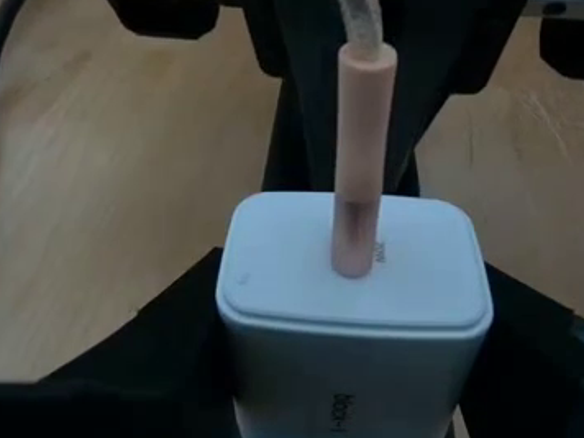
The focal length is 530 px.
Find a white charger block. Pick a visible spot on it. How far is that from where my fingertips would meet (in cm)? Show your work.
Where the fingertips would meet: pixel (331, 270), depth ≈ 11.0 cm
White charger block: pixel (355, 346), depth ≈ 7.7 cm
Ahead = object depth − fingertip depth = 7.7 − 11.0 = -3.3 cm
Right of the fingertips ≈ 0.0 cm
Down from the fingertips ≈ 0.5 cm
Total distance = √(ahead² + right² + down²) = √((-3.3)² + 0.0² + 0.5²) = 3.3 cm
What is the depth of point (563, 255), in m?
0.202
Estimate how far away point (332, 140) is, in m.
0.138
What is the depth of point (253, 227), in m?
0.089
